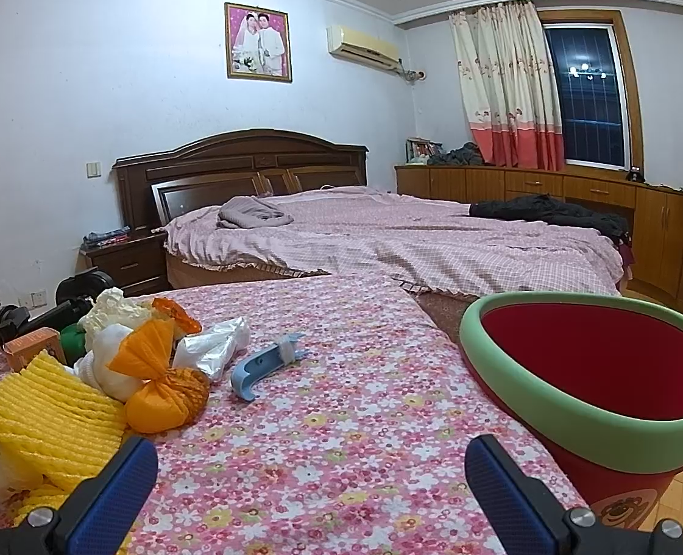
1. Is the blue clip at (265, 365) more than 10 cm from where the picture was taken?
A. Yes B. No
A
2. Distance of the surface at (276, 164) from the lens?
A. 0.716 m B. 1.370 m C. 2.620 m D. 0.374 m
C
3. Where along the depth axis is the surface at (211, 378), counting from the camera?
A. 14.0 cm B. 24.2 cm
B
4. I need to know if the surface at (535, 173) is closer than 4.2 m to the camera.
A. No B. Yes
B
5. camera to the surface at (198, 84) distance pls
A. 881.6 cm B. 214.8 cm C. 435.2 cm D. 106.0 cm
B
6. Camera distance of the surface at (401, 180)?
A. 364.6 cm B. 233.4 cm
A
